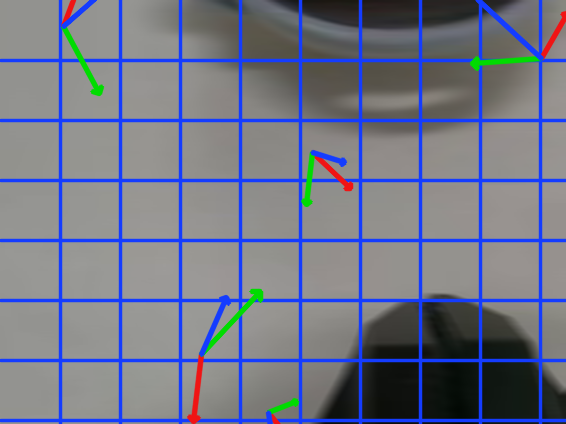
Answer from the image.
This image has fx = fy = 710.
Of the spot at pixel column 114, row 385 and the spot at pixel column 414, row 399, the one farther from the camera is the spot at pixel column 114, row 385.
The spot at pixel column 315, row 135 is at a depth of 4.5 inches.
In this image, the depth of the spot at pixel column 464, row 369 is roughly 2.6 inches.
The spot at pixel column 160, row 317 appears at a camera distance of 4.1 inches.
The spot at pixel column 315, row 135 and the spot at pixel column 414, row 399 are 2.3 inches apart.
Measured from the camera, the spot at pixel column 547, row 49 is 4.6 inches away.
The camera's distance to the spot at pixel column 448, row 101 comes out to 4.6 inches.
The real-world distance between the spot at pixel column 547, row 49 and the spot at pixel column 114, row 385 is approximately 3.5 inches.
